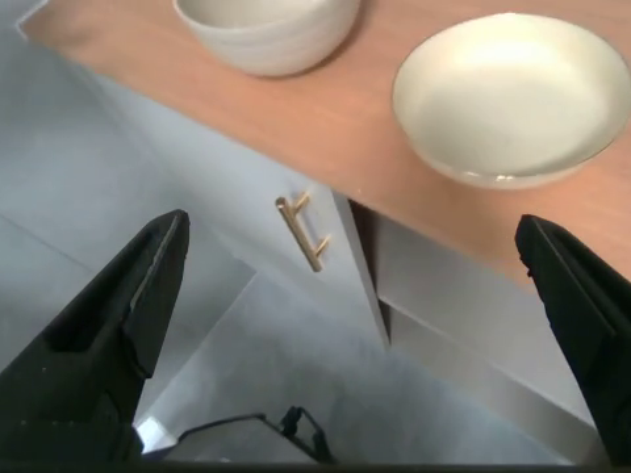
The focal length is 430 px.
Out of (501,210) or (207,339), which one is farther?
(207,339)

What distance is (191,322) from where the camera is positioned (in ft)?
3.470

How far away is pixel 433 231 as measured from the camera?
0.278 metres

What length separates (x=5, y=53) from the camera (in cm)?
54.7

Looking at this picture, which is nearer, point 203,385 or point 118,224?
point 118,224

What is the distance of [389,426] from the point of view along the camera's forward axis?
0.935 m

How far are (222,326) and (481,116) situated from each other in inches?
37.75

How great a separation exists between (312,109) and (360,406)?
79.3 centimetres

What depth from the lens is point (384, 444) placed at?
0.921m

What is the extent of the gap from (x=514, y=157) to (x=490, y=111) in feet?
0.147

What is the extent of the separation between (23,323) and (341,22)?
719 mm

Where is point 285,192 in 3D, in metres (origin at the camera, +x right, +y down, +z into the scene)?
(-0.032, -0.049, 0.476)

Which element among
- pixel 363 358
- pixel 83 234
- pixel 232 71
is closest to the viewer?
pixel 232 71

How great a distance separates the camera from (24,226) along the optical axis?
65.6cm

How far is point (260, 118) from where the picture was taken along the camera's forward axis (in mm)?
364

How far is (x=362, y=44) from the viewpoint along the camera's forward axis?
36.9 cm

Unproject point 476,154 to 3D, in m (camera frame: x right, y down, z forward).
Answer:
(0.107, -0.055, 0.283)

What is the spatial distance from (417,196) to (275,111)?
0.149 metres

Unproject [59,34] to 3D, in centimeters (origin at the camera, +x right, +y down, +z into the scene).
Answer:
(-29.9, -23.6, 50.4)

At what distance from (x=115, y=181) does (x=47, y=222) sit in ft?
0.395

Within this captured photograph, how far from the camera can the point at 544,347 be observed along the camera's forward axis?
1.861 ft

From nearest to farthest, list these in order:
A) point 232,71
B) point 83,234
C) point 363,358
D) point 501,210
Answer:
1. point 501,210
2. point 232,71
3. point 83,234
4. point 363,358
